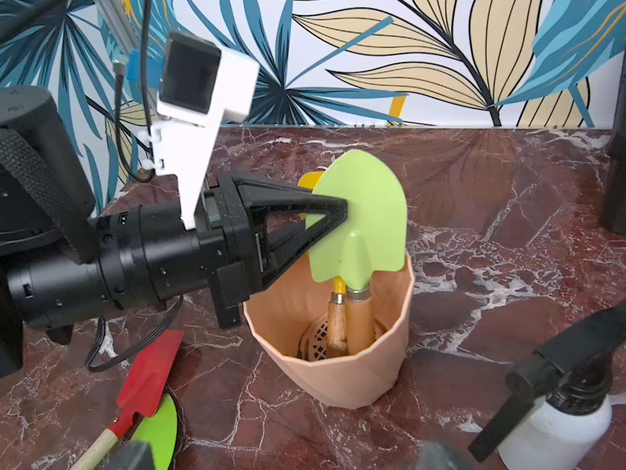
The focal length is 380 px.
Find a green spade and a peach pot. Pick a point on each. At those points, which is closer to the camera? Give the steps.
Green spade: at (367, 217), depth ≈ 30.3 cm
Peach pot: at (336, 368), depth ≈ 26.3 cm
Depths: 26.3 < 30.3
Answer: peach pot
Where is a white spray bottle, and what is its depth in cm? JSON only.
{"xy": [553, 433], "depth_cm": 21.8}
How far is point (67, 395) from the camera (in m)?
0.461
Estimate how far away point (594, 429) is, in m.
0.208
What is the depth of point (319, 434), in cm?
34.8
